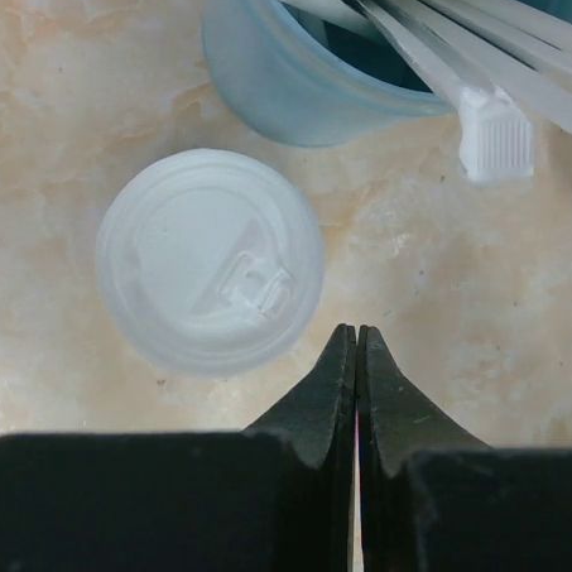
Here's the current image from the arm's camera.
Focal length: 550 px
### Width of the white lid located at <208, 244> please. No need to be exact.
0.09 m

